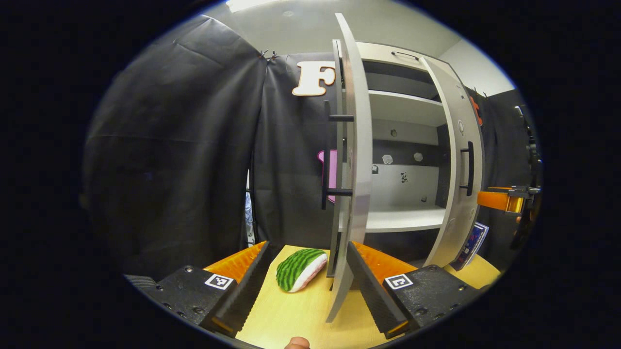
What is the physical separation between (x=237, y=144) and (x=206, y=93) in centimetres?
29.4

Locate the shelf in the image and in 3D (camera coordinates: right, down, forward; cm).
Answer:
(402, 218), at (28.6, 14.3, 40.5)

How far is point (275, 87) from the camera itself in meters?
0.650

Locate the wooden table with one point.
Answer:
[296, 315]

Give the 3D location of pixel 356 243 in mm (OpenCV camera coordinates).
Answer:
(44, 73, 134)

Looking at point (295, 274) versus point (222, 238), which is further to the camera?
point (222, 238)

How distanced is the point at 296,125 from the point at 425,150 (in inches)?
23.93

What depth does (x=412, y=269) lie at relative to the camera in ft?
0.246

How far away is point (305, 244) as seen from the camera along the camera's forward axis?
718mm

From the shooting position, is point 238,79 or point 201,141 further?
point 238,79

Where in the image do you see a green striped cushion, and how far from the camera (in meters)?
[300,269], 0.415 meters

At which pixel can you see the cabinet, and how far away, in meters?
(402, 146), 0.583 meters

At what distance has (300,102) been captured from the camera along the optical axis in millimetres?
635

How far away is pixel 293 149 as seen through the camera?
0.668 m

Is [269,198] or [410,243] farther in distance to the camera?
[269,198]

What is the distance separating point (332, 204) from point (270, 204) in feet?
0.944

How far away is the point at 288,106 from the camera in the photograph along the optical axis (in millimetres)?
648

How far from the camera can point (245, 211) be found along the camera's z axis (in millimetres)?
736

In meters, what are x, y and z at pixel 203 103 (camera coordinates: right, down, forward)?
(-0.391, -0.308, 0.405)

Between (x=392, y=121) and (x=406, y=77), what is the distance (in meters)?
0.258

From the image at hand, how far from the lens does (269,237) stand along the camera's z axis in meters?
0.741
